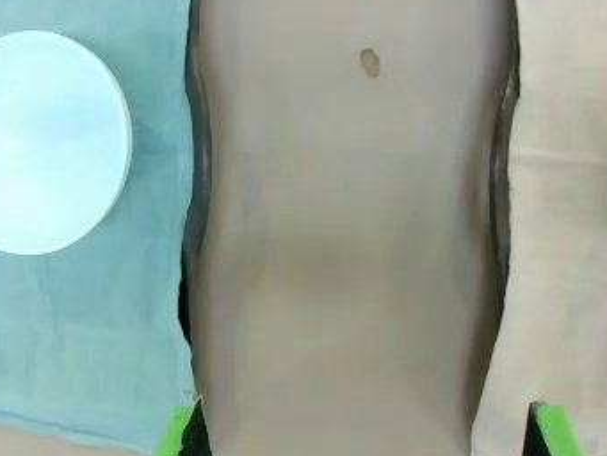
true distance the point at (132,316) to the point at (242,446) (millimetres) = 108
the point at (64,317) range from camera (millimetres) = 375
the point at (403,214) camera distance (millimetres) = 362
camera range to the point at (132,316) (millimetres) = 371
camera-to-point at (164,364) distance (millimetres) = 362
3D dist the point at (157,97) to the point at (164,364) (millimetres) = 150
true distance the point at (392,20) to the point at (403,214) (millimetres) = 109
